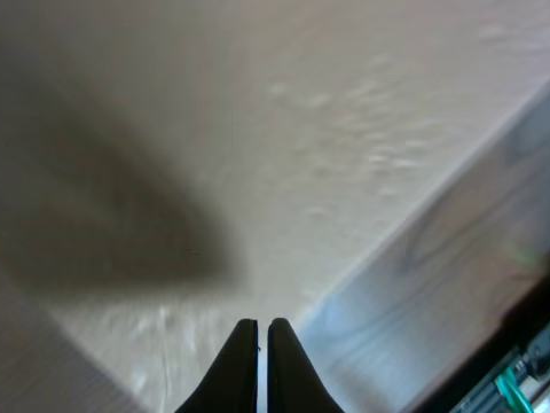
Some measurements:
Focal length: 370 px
If I drew a straight line from the surface at (259, 87) to the surface at (380, 153), how long would it be?
Answer: about 4.2 inches
If I drew a straight line from the surface at (221, 278) to the surface at (445, 153), how long would it be?
Answer: about 7.9 inches
If I drew a straight line from the surface at (242, 275) to the surface at (376, 123), how long would it be?
Answer: about 5.7 inches
Is the surface at (380, 153) or the surface at (463, 281) the nearer one?
Answer: the surface at (380, 153)
